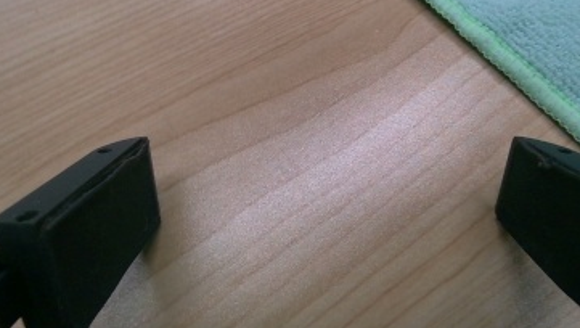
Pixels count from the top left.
Is the spot at (122,10) less than 9 centimetres from the camera? Answer yes or no. no
What's the depth of the spot at (137,148) in this frame, in centimeters? The camera is separated from the spot at (137,148) by 7.9 centimetres.
Kindly provide the distance between the spot at (122,10) and the spot at (285,184). Measure in centimeters. The spot at (285,184) lies at a distance from the spot at (122,10) of about 8.8 centimetres.
Measure how far the spot at (418,262) and the spot at (145,180) are from each other. Measure in centimeters. Between the spot at (418,262) and the spot at (145,180), the distance is 7.1 centimetres.
Estimate the distance between the camera and the spot at (145,180). Measure in centimeters. Seen from the camera, the spot at (145,180) lies at a depth of 8.0 centimetres.
Estimate the camera's range to the spot at (285,184). Measure in centimeters. The spot at (285,184) lies at roughly 10.0 centimetres from the camera.
distance camera the spot at (418,262)
Measure in centimeters. The camera sees the spot at (418,262) at a depth of 9.1 centimetres.
